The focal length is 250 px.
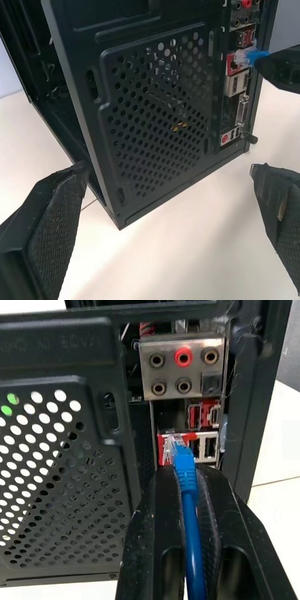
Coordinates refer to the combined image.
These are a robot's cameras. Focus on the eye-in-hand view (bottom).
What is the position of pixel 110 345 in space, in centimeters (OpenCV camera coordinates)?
(-1.6, -4.3, 10.1)

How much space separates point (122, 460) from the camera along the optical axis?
13.7 centimetres

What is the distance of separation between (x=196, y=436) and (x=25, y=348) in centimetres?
8.9

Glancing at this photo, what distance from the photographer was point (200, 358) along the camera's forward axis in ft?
0.358

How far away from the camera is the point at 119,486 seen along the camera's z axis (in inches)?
5.78

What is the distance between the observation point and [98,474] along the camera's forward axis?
0.141m

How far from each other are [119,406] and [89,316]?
40 millimetres

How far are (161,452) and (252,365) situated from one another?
0.205 feet

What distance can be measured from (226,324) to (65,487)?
11.8cm

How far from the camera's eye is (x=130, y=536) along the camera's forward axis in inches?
2.52

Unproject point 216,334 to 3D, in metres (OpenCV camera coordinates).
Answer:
(0.029, -0.050, 0.106)

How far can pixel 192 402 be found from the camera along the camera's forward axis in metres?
0.123

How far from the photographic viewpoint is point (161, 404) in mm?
126

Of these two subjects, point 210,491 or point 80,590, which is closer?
point 210,491

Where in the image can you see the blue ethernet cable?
(184,471)

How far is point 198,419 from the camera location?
5.05 inches

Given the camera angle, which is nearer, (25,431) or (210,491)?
(210,491)
